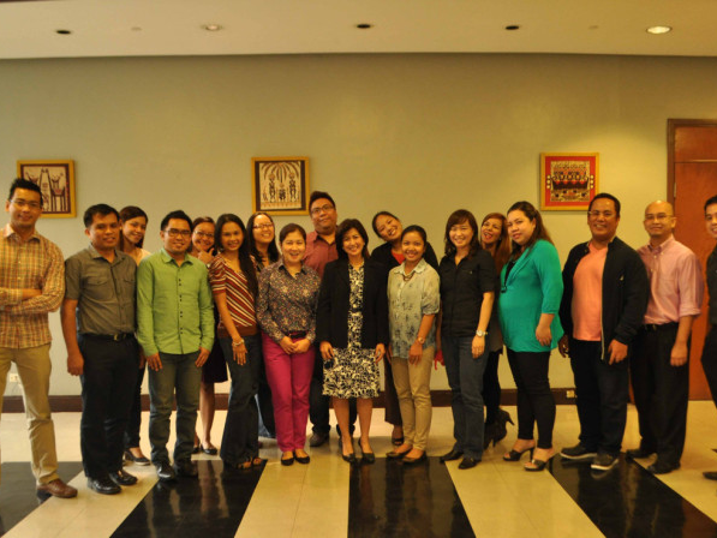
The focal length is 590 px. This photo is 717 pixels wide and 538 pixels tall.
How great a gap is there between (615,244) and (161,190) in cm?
350

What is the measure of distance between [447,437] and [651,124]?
3102mm

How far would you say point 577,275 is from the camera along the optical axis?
343 cm

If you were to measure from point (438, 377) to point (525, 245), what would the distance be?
1910 mm

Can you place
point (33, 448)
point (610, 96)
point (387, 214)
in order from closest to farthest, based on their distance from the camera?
point (33, 448)
point (387, 214)
point (610, 96)

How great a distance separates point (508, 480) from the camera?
3.22 m

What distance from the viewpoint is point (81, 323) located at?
3066mm

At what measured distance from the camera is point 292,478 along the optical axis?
10.8 ft

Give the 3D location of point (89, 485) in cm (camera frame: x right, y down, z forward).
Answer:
(-144, 116, 317)

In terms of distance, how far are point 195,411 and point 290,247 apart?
3.51ft

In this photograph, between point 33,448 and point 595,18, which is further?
point 595,18

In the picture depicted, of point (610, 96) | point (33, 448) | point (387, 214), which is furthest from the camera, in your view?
point (610, 96)

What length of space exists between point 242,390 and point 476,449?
140 cm

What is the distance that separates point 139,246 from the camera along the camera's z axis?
3749 mm

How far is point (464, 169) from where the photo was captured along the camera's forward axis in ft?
16.0

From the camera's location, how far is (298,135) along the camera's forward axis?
16.0ft

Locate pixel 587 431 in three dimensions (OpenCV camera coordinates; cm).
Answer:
(138, 98, 353)

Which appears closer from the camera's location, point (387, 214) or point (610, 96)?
point (387, 214)

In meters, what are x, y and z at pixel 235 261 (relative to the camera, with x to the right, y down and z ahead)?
(-0.72, -0.05, 3.50)

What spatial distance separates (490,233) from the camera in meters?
3.67

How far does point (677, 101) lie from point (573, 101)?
34.6 inches

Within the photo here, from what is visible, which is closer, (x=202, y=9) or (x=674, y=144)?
(x=202, y=9)

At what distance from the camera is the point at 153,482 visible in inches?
129
